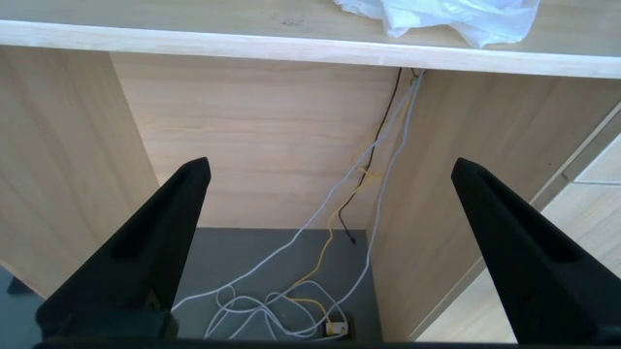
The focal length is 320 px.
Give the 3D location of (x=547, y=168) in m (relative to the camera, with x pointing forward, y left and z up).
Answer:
(0.396, -0.297, 0.023)

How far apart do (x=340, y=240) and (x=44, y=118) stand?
0.884m

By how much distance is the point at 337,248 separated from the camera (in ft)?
3.724

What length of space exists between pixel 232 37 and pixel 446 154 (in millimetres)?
500

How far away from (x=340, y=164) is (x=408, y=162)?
0.694 ft

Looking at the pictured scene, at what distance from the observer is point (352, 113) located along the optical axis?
32.21 inches

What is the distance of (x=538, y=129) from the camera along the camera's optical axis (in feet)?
1.337

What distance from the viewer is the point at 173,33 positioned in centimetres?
24.3

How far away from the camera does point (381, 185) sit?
1000 millimetres

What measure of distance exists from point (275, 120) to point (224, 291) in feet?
1.866

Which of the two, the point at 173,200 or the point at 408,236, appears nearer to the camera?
the point at 173,200

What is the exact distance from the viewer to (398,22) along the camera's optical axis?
240 millimetres

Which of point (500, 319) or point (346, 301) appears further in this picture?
point (346, 301)

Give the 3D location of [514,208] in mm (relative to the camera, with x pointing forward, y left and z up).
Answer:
(101, -65, -7)

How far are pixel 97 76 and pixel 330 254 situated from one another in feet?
2.725

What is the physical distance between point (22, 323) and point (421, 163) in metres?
1.152

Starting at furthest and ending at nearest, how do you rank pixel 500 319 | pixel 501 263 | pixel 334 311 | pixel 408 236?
pixel 334 311 → pixel 408 236 → pixel 500 319 → pixel 501 263

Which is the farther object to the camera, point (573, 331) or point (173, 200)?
point (173, 200)

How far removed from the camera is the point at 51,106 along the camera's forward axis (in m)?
0.544

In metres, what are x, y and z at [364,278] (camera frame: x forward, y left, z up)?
(1.087, -0.189, -0.312)

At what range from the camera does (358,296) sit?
1.053 metres

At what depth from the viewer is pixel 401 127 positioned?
83.1 centimetres

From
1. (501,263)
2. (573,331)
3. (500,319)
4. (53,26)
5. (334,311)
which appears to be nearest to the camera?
(573,331)
